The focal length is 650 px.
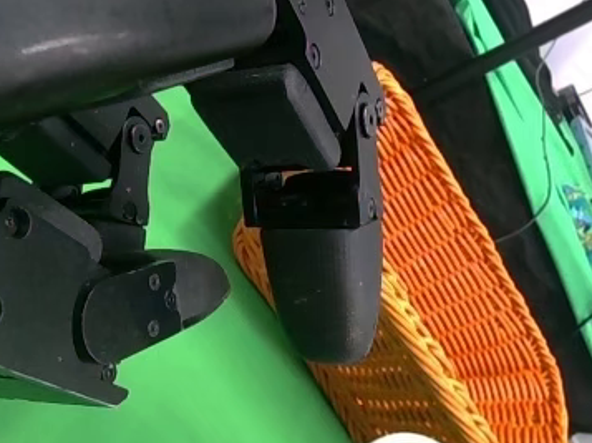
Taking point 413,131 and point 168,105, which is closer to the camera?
point 168,105

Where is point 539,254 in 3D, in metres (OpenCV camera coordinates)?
(0.338, 0.046, 0.903)

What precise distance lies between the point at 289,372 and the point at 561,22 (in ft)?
2.017

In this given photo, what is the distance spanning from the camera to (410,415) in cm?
34.3

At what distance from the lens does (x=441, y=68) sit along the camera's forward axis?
0.851 metres

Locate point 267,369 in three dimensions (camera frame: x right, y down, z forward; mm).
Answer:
(-15, 77, 341)

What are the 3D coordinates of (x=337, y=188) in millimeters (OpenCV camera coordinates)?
(8, -7, 133)

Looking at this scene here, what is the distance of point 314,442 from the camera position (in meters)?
0.350

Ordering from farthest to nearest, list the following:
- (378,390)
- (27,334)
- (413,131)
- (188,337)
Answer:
(413,131)
(378,390)
(188,337)
(27,334)

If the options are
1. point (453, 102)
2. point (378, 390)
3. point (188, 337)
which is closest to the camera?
point (188, 337)

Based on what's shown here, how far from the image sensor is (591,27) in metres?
1.670

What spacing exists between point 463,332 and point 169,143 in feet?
0.888

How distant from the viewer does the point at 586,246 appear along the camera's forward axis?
0.953m

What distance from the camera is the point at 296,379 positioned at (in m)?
0.358

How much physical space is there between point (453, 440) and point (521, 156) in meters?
0.617

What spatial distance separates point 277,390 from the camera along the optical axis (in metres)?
0.341

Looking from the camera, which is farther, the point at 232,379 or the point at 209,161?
the point at 209,161

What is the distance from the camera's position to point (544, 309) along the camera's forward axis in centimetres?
92.7

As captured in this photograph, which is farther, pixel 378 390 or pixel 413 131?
pixel 413 131

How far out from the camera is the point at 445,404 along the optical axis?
1.035ft

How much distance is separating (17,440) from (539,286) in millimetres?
829

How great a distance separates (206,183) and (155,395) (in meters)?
0.131

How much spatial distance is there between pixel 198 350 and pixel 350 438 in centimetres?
12.7
